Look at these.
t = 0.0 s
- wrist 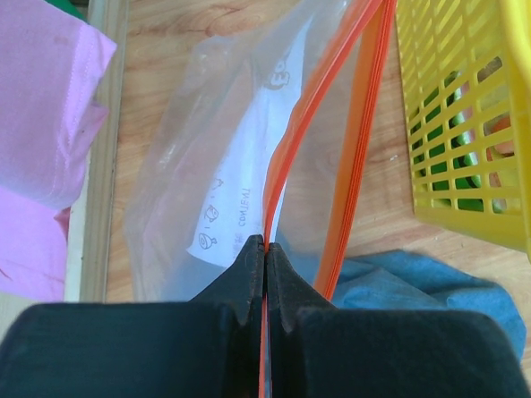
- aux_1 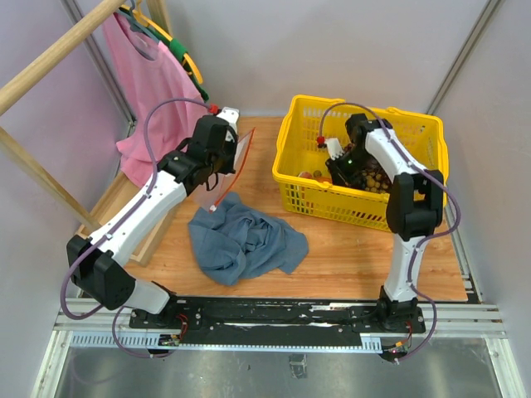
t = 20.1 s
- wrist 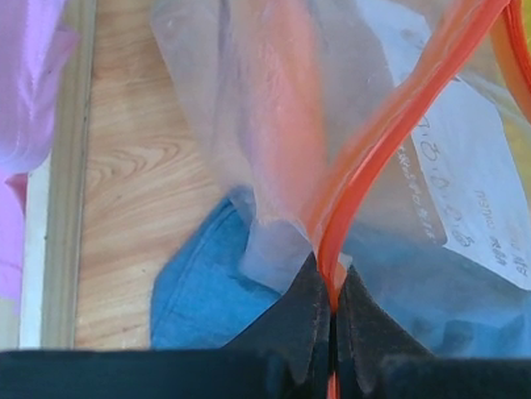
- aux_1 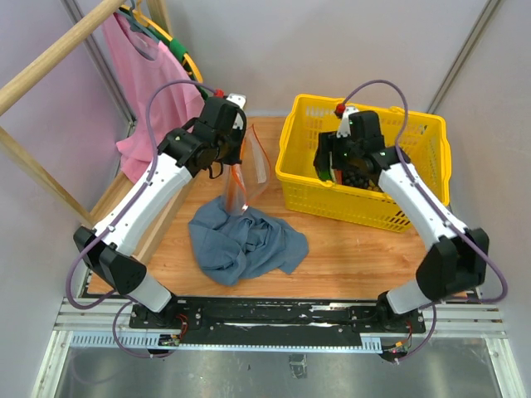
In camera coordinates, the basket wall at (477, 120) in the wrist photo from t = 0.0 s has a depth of 21.6 cm.
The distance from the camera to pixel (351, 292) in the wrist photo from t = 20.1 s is 11.0 cm.
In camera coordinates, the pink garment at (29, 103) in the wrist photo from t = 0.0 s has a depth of 16.3 cm.
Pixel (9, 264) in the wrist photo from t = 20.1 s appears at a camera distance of 43.4 cm.
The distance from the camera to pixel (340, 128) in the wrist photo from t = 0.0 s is 38.5 cm.
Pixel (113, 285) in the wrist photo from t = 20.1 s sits 43.7 cm from the camera.
